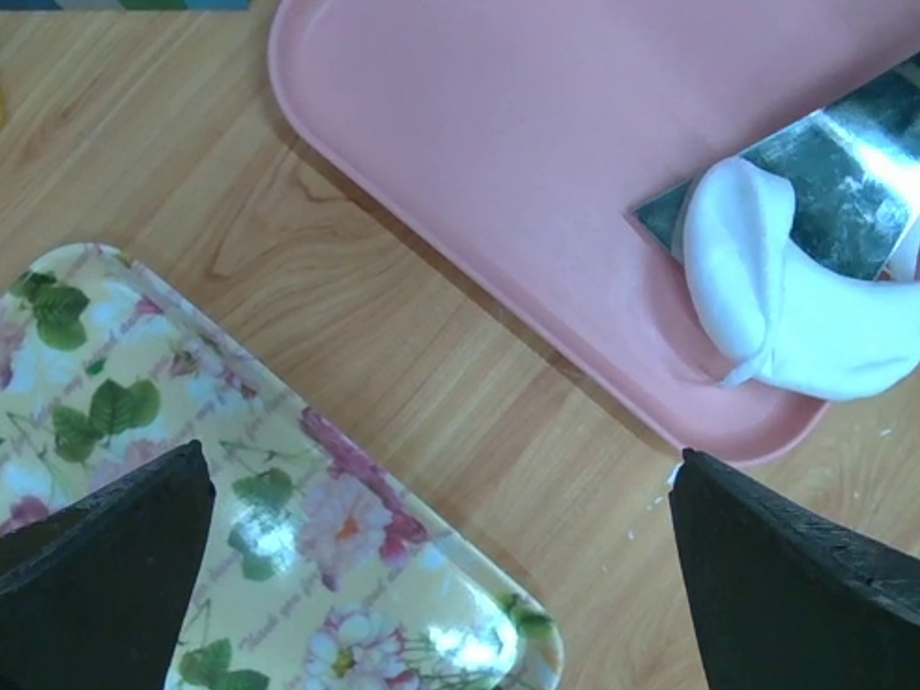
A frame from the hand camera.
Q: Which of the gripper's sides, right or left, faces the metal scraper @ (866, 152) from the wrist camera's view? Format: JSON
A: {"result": "right"}
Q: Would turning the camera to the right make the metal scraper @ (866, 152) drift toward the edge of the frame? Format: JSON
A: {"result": "no"}
